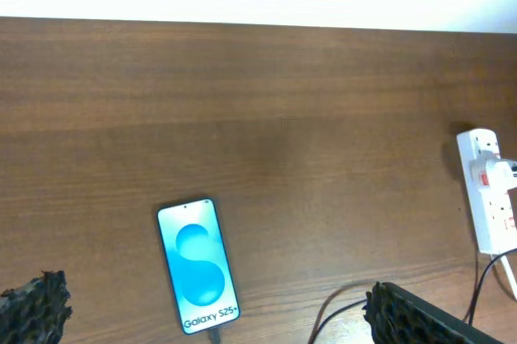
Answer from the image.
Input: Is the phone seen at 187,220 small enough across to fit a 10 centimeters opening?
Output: Yes
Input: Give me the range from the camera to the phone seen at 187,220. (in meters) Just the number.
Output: 0.413
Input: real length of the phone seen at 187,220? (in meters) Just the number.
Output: 0.156
